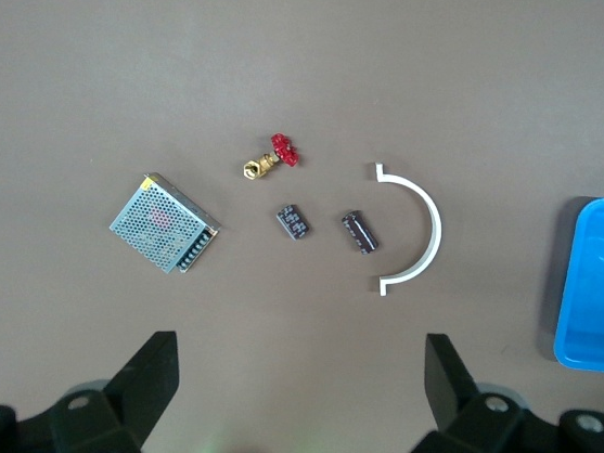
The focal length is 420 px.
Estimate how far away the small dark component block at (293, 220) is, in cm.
60.7
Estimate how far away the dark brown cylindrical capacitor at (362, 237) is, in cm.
63.0
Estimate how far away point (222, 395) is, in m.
0.69
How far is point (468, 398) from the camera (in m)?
0.11
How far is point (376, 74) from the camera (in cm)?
60.4
